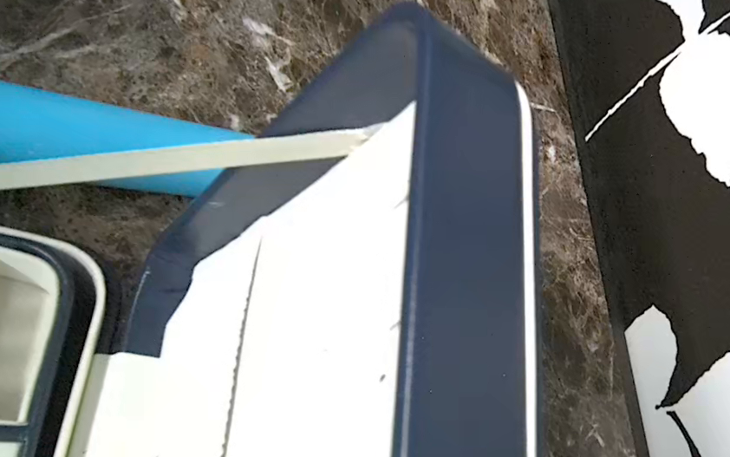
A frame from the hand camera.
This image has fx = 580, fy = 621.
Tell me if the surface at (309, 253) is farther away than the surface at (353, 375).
yes

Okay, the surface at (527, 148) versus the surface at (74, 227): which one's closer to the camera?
surface at (527, 148)

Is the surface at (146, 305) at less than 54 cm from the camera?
yes

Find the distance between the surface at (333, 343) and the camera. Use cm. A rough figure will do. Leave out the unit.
13

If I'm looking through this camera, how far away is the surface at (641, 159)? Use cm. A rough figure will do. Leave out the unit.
40

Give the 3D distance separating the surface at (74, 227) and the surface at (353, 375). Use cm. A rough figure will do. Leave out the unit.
22

